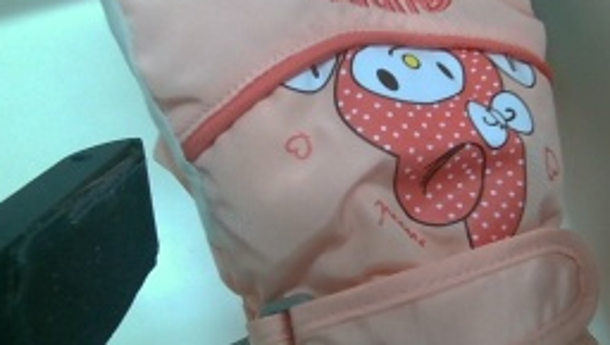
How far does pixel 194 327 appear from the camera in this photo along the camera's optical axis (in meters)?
0.183

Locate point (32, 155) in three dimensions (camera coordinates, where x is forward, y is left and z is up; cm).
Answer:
(20.1, 9.9, 0.6)

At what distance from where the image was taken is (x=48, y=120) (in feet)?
0.670

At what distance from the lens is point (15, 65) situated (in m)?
0.210

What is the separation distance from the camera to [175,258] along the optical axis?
0.188 meters

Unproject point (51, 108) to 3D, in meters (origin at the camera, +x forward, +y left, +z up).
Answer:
(0.205, 0.095, 0.024)

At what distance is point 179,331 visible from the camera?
18.3cm

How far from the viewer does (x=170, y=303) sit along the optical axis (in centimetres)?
18.5

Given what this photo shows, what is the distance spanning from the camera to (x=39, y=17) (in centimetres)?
21.4

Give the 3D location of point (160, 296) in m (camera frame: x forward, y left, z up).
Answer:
(0.186, 0.050, -0.043)

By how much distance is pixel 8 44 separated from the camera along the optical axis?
21.3 cm

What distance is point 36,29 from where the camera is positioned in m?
0.213
